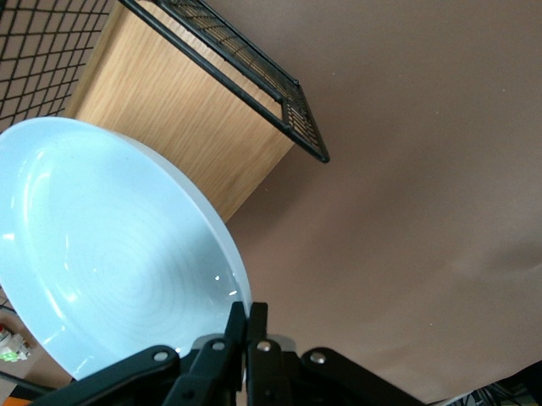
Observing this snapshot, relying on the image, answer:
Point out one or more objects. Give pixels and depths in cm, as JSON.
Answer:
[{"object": "plate", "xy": [102, 263], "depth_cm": 20.0}]

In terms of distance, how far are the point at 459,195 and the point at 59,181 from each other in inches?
18.58

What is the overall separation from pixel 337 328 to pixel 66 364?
478 mm

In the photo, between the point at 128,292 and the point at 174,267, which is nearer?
the point at 174,267

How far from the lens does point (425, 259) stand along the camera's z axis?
51.4cm

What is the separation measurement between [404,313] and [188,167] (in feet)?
1.58

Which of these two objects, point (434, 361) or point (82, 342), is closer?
point (82, 342)

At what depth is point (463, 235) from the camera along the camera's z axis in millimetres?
492

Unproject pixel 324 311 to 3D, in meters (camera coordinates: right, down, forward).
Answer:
(0.090, 0.188, 0.573)

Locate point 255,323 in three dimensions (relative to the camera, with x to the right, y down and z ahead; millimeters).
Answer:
(-7, 50, 136)

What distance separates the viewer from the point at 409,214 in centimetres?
47.4

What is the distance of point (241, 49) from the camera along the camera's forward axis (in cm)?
27.6

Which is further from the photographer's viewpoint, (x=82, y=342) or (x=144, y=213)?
(x=82, y=342)

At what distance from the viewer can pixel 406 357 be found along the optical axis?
63.3 centimetres

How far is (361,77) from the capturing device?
38.4 cm

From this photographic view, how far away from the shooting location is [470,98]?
394mm

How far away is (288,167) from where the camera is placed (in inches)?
17.39

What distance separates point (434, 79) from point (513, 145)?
0.483ft
